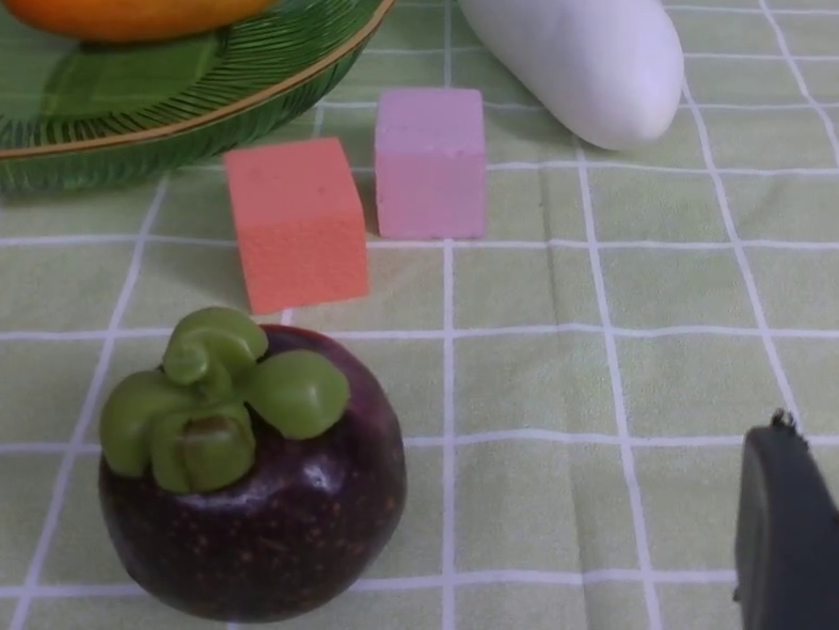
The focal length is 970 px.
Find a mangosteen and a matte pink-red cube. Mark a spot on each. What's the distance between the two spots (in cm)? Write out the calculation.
Mangosteen: pixel (251, 473), depth ≈ 18.9 cm
Matte pink-red cube: pixel (430, 119), depth ≈ 30.0 cm
Gap across the image ≈ 9.0 cm
Depth gap = 30.0 - 18.9 = 11.1 cm
Straight-line distance = √(gap across the image² + depth gap²) = √(9.0² + 11.1²) = 14.3 cm
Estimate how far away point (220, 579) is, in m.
0.192
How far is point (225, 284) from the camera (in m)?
0.295
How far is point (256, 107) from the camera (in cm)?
30.6
